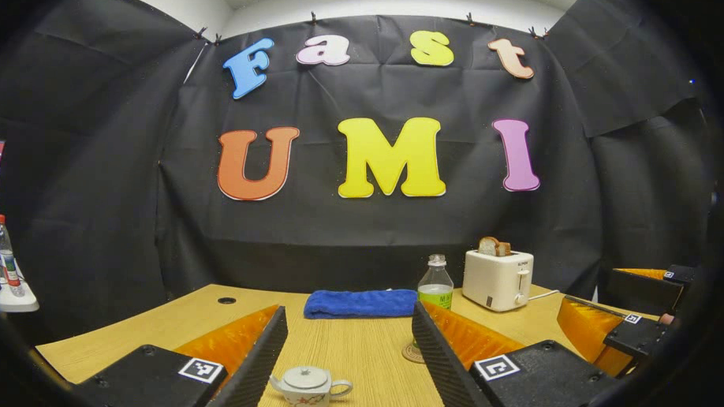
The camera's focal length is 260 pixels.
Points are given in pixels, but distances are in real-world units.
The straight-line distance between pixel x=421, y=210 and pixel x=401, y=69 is 597 millimeters.
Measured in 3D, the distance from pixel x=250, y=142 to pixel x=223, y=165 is 135 millimeters.
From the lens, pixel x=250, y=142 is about 801 millimeters away.
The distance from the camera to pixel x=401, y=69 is 803 millimeters.
